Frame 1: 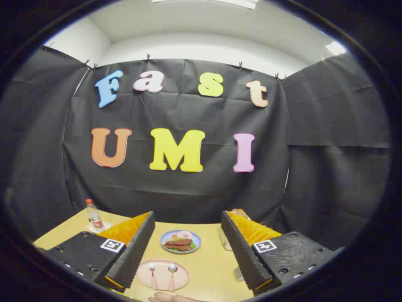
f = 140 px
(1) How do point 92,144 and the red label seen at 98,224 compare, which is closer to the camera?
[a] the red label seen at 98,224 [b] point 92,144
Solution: [a] the red label seen at 98,224
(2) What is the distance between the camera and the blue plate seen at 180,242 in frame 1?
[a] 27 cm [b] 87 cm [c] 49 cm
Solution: [c] 49 cm
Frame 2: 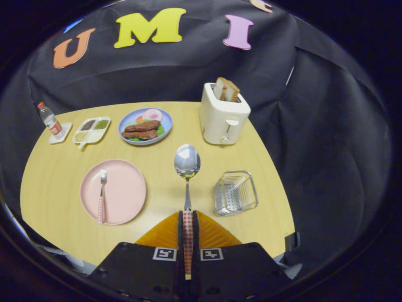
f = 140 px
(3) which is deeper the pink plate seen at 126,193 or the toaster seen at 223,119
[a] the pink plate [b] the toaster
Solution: [b] the toaster
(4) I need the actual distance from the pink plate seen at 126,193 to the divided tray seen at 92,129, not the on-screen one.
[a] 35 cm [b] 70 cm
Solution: [a] 35 cm
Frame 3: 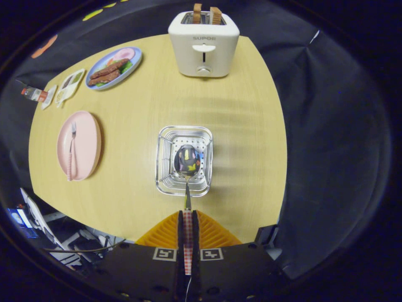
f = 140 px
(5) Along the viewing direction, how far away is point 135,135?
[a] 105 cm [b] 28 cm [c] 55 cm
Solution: [b] 28 cm
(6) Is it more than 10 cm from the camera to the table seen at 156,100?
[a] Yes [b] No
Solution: [a] Yes
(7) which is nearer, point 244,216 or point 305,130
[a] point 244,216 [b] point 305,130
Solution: [a] point 244,216
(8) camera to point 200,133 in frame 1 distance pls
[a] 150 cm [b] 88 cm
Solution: [b] 88 cm
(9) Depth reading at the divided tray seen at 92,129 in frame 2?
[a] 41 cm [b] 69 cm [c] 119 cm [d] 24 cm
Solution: [a] 41 cm
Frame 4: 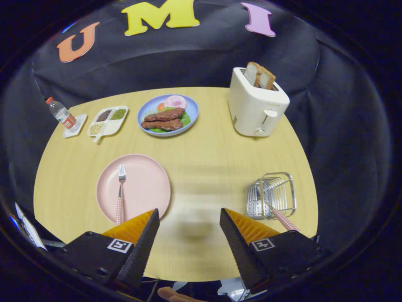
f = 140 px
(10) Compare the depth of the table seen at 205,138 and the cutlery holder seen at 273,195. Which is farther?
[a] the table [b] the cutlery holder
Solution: [a] the table
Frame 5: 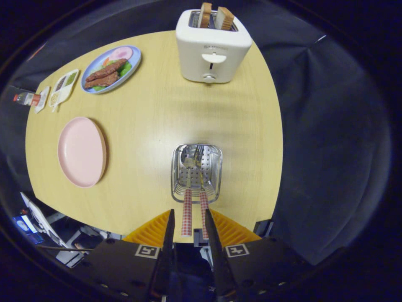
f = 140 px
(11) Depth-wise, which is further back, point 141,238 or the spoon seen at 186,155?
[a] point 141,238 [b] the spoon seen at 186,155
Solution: [b] the spoon seen at 186,155
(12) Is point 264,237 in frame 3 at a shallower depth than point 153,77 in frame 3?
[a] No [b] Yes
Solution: [b] Yes
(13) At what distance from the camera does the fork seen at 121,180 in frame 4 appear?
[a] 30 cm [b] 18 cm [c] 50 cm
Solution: [a] 30 cm
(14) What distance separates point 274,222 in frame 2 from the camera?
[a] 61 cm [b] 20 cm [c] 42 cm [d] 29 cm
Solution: [d] 29 cm
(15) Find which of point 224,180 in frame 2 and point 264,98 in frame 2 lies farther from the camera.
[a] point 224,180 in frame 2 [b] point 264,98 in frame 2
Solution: [b] point 264,98 in frame 2
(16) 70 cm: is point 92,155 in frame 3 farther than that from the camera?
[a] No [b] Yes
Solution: [a] No
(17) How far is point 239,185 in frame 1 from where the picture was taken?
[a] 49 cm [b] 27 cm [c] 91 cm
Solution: [c] 91 cm
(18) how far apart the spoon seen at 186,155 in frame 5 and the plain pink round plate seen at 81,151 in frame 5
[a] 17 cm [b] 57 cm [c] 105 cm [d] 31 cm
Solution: [d] 31 cm
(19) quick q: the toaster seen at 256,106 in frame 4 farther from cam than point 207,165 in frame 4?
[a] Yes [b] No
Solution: [b] No
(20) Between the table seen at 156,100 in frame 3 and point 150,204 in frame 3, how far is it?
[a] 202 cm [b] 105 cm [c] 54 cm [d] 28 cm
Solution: [d] 28 cm
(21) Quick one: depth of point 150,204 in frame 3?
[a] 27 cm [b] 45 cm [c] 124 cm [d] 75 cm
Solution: [a] 27 cm
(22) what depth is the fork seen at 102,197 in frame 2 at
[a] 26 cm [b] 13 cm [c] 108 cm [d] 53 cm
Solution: [a] 26 cm
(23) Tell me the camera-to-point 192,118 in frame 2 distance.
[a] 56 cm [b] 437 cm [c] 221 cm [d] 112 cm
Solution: [a] 56 cm
